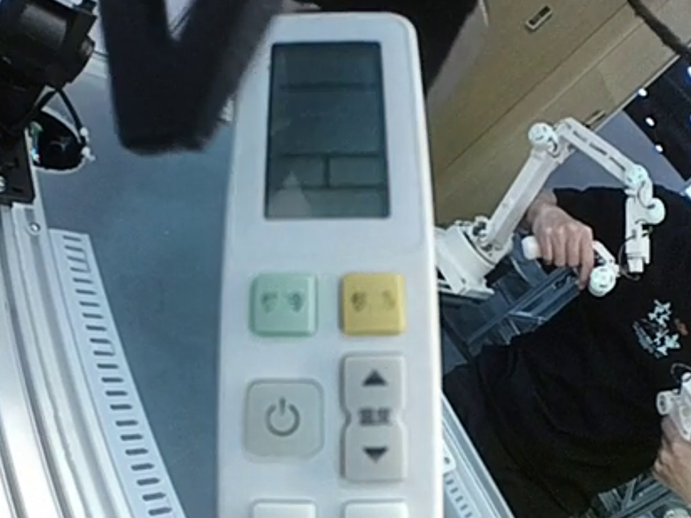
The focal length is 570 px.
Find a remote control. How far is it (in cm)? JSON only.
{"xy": [331, 513], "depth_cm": 8.0}
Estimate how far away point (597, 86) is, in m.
2.369
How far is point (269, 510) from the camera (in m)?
0.080
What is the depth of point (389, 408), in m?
0.083
